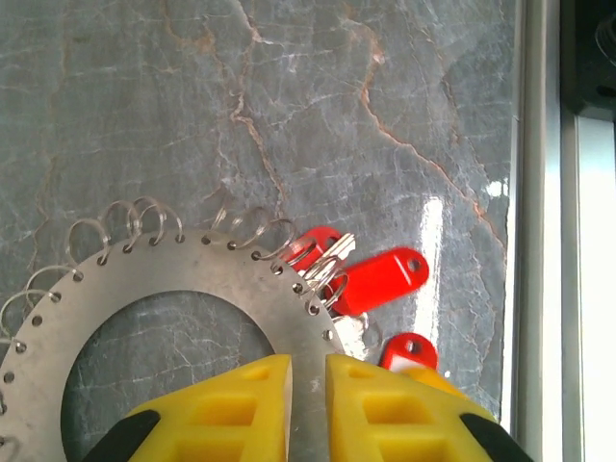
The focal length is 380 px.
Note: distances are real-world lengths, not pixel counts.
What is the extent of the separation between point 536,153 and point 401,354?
0.420ft

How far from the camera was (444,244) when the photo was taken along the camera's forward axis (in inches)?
7.07

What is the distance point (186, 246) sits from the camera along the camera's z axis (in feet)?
0.561

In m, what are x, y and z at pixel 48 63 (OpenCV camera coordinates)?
(-0.128, -0.085, 0.189)

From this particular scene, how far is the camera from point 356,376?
0.078 metres

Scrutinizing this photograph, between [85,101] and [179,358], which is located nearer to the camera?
[179,358]

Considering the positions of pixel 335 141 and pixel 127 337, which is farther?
pixel 335 141

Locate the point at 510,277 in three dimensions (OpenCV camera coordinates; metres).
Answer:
(0.099, 0.022, 0.179)

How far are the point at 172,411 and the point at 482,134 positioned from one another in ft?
0.631

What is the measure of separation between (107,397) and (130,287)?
1.78 inches

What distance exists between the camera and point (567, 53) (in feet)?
0.676

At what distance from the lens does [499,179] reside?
0.190m

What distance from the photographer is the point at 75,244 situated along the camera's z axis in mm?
168

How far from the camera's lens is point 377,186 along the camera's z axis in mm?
184

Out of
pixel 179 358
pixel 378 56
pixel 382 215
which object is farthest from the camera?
pixel 378 56

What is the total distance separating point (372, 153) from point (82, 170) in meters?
0.139

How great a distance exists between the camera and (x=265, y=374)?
0.260ft

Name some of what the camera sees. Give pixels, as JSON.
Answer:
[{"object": "keyring", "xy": [183, 275]}]
